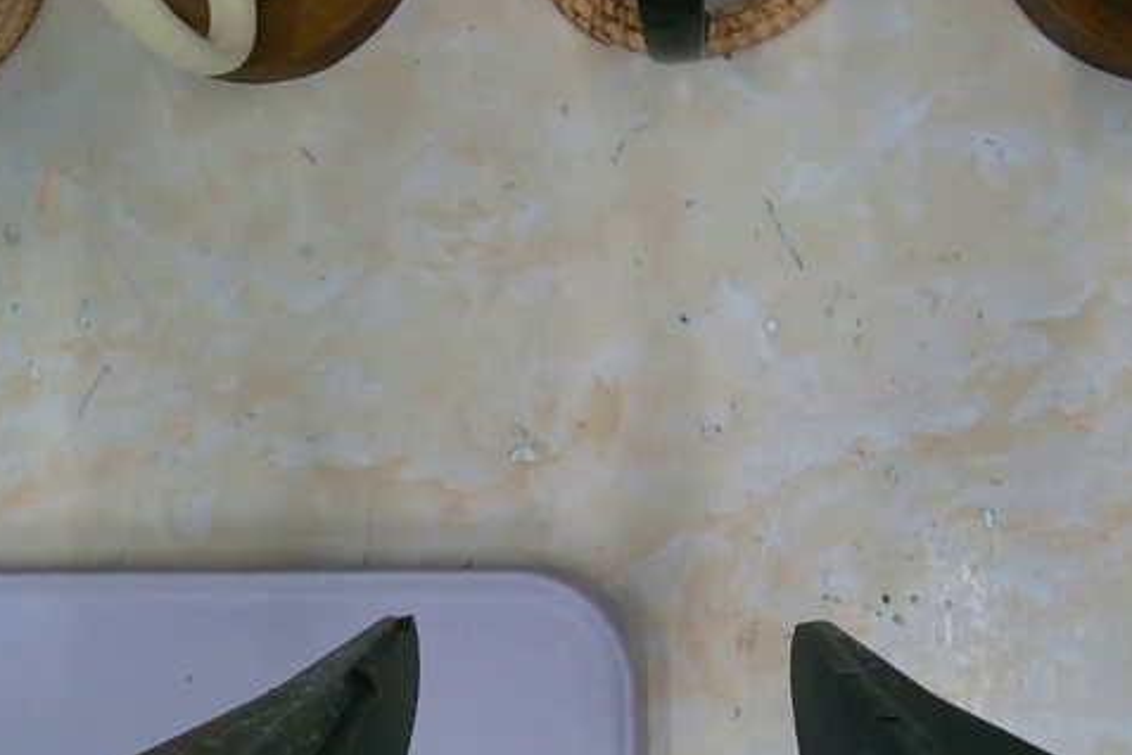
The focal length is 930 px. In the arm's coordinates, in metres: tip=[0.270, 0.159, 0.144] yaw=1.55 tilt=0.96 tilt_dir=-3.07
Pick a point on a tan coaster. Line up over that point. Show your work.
Tan coaster: pixel (606, 15)
Where the gripper would land: (669, 619)
Gap right in the image ≈ -0.017 m
Gap up in the image ≈ 0.183 m
Image right, in the arm's axes = (cos(yaw), sin(yaw)) = (cos(1.55), sin(1.55)) = (0.021, 1.000)
Image up, in the arm's axes = (-sin(yaw), cos(yaw)) = (-1.000, 0.021)
Move = gap right × image right + gap up × image up = -0.017 × (0.021, 1.000) + 0.183 × (-1.000, 0.021) = (-0.183, -0.013) m
Goal = tip + move = (0.270, 0.159) + (-0.183, -0.013) = (0.087, 0.146) m
Distance to move = √((-0.183)² + (-0.013)²) = 0.183 m
Lined up to begin with (within 0.02 m)? 0.183 ≥ 0.02, so no
